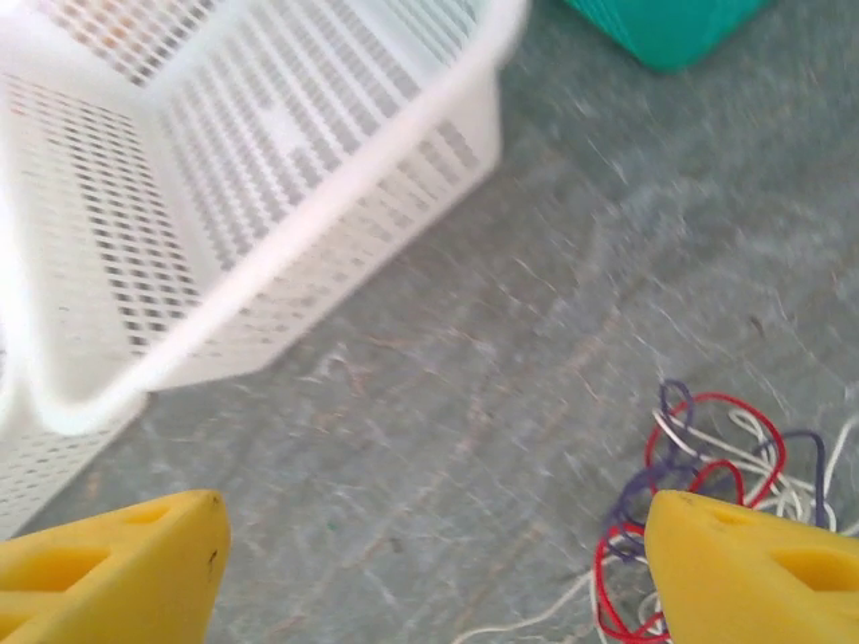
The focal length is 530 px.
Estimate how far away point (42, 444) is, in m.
0.286
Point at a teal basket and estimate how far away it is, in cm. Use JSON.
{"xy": [669, 34], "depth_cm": 21.2}
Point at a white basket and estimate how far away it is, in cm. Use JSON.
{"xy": [219, 161], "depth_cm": 36.7}
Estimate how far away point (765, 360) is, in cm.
20.2
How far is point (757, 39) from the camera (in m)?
0.232
